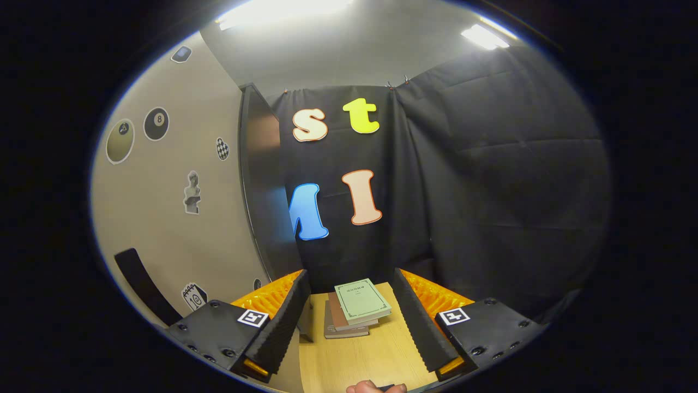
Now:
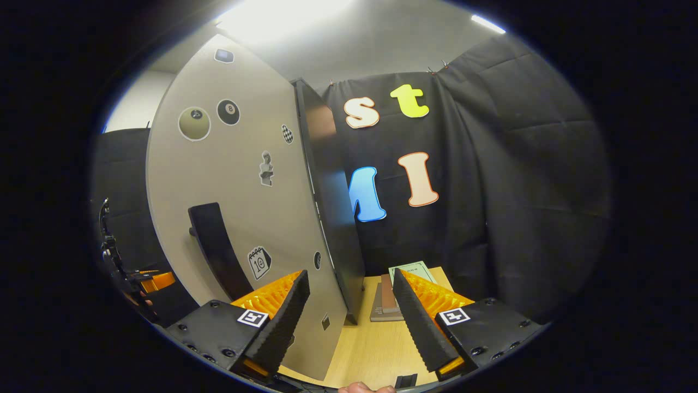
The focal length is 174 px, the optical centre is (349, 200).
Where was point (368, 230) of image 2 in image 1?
[310, 248]
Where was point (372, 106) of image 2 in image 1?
[322, 118]
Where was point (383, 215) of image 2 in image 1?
[325, 233]
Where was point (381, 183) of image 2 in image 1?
[323, 201]
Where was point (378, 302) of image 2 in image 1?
[329, 319]
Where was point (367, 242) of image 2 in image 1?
[310, 260]
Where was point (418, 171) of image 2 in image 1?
[362, 189]
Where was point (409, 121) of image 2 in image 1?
[357, 137]
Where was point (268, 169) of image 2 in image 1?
[194, 193]
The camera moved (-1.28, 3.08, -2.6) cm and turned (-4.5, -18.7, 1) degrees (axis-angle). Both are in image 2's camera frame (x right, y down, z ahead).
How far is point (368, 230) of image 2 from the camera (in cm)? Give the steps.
Match in image 1: (310, 248)
Lens distortion: too large to triangulate
Depth ≈ 91.7 cm
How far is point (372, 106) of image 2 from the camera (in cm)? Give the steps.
Match in image 1: (322, 118)
Lens distortion: too large to triangulate
Depth ≈ 85.2 cm
